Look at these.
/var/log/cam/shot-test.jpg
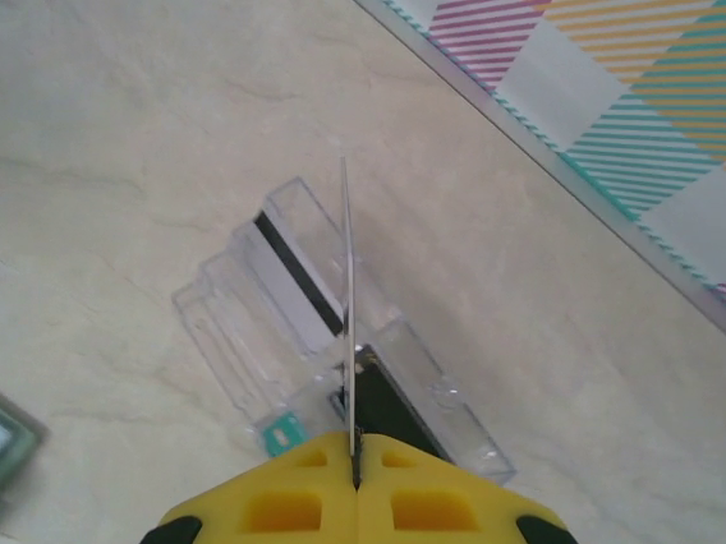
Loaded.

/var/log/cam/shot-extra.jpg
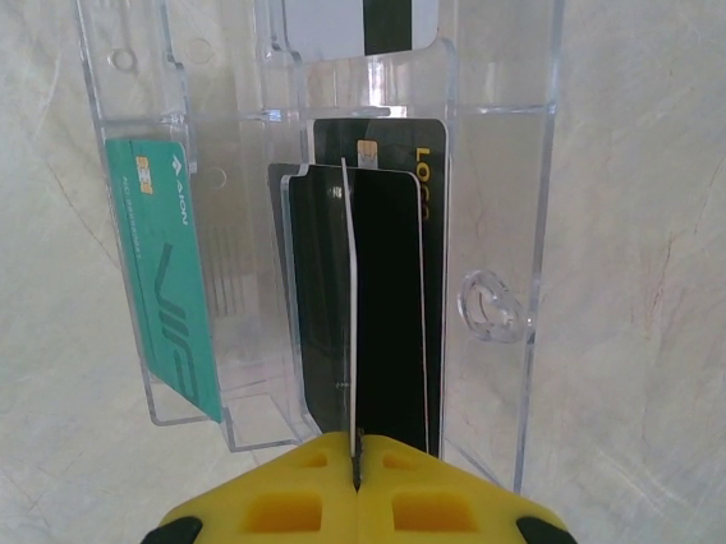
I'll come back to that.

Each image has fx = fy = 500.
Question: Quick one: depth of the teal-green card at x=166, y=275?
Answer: Somewhere near 15.7 cm.

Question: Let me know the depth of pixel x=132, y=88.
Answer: I'd say 16.2 cm.

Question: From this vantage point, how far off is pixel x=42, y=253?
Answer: 16.9 cm from the camera.

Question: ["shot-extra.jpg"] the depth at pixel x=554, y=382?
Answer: Estimated at 25.7 cm.

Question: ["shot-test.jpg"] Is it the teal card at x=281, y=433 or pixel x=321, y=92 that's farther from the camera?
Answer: It's pixel x=321, y=92.

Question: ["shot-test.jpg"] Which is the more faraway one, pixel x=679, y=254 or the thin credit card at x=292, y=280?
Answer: Pixel x=679, y=254 is more distant.

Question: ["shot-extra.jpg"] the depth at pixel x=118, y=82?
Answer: I'd estimate 16.0 cm.

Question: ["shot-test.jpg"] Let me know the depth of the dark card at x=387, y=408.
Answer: Depth: 27.1 cm.

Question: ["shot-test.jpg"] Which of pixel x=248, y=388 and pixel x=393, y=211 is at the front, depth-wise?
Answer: pixel x=248, y=388

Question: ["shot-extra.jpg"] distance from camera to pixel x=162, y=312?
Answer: Close to 16.5 cm.

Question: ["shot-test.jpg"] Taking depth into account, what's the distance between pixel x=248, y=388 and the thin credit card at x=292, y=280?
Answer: About 9.5 cm.

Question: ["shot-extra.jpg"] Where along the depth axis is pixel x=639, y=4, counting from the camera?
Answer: I'd estimate 20.8 cm.

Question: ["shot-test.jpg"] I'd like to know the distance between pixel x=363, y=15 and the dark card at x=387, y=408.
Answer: The distance is about 36.8 cm.

